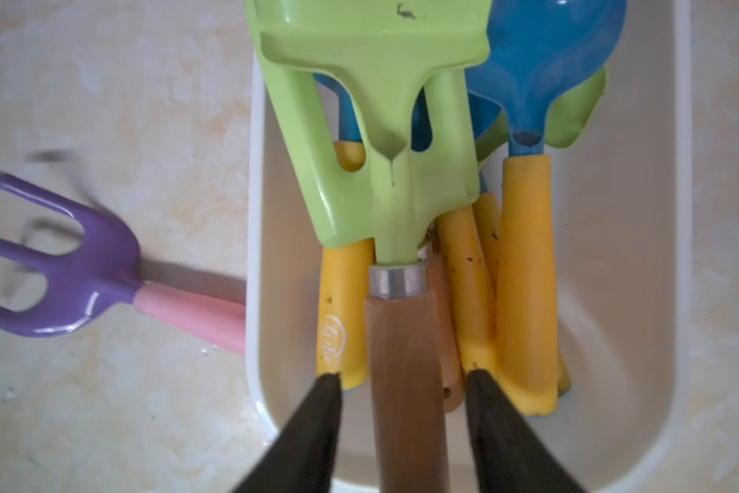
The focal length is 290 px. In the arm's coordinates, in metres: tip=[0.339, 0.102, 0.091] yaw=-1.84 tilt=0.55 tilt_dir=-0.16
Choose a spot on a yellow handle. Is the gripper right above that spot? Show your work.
Yellow handle: pixel (525, 328)
Spot straight below the gripper: (409, 331)
Offset right in the image ≈ 0.049 m
Offset up in the image ≈ 0.015 m
Image right, in the arm's axes = (cos(yaw), sin(yaw)) = (cos(-1.84), sin(-1.84)) = (-0.266, -0.964)
Image up, in the arm's axes = (-sin(yaw), cos(yaw)) = (0.964, -0.266)
Move = offset right · image right + offset up · image up = 0.049 · (-0.266, -0.964) + 0.015 · (0.964, -0.266) = (0.001, -0.051) m
New position = tip + move = (0.339, 0.102) + (0.001, -0.051) = (0.340, 0.051) m
Length of the move = √(0.001² + (-0.051)²) = 0.051 m
Lined up (within 0.02 m)? 0.051 ≥ 0.02, so no
